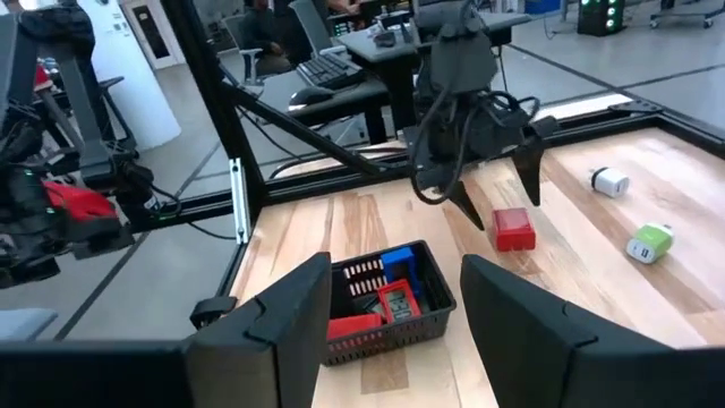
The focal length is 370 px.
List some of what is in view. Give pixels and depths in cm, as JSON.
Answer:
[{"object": "white panel", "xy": [129, 78], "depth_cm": 378.8}, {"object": "keyboard", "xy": [329, 69], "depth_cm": 117.4}]

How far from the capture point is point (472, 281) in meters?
0.10

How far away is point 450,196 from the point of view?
1.504 ft

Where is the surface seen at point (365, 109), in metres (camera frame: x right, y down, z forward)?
(0.009, -0.274, 1.041)

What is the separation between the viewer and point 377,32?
1.24 metres

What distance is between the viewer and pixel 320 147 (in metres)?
0.64

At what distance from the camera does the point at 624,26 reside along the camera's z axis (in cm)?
446.5

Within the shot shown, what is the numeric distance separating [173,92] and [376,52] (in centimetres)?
533.5

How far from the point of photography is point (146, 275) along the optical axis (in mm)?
2167

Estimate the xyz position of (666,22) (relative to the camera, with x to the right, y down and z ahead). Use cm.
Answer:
(355.0, -214.8, 425.4)

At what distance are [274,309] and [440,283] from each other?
32.6 cm

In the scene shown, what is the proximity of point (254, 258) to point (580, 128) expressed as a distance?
61.0 centimetres

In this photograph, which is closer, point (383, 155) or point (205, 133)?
point (383, 155)

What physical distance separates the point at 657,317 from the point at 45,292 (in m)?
2.95

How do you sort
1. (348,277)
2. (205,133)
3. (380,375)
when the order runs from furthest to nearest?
1. (205,133)
2. (348,277)
3. (380,375)

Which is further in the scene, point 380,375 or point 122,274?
point 122,274

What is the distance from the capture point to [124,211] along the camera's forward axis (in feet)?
2.33

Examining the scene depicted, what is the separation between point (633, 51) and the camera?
12.210 ft
